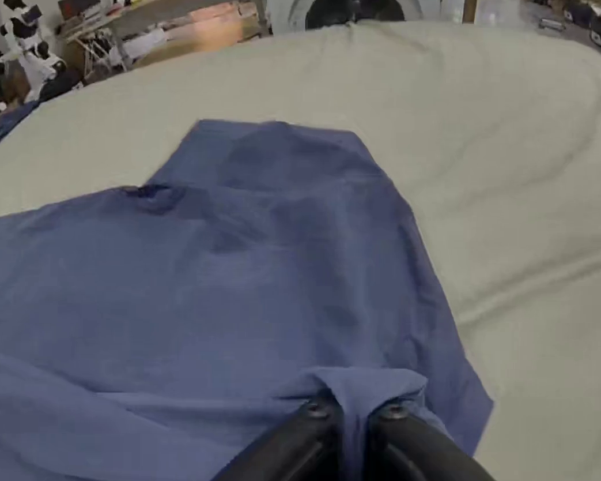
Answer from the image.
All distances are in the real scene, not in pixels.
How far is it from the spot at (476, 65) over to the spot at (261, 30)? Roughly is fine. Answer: 47 inches.
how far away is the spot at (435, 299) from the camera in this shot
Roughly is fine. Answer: 7 inches.
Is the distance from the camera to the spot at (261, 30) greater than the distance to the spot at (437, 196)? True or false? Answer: True.
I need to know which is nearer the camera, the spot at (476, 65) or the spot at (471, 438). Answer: The spot at (471, 438).
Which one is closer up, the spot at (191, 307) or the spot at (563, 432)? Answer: The spot at (563, 432).
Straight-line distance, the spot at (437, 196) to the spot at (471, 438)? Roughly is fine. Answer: 7 inches.
